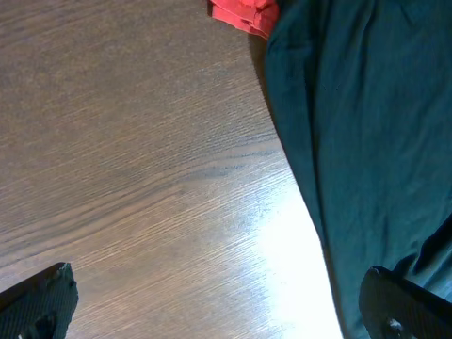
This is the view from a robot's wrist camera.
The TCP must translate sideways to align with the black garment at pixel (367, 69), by 0.144 m right.
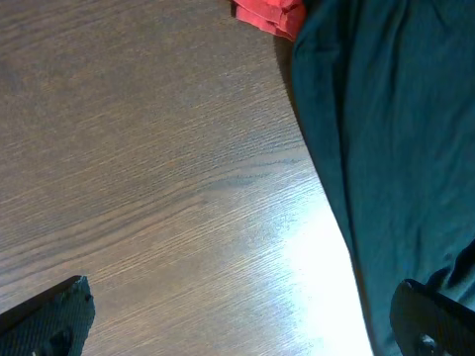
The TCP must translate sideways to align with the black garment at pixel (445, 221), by 0.214 m right.
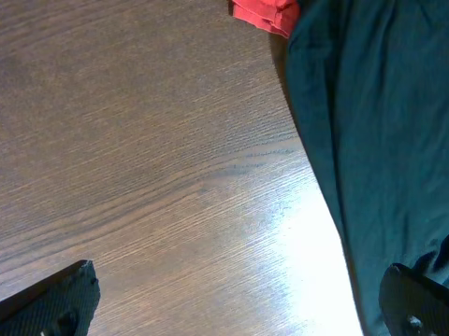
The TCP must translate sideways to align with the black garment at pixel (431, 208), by 0.214 m right.
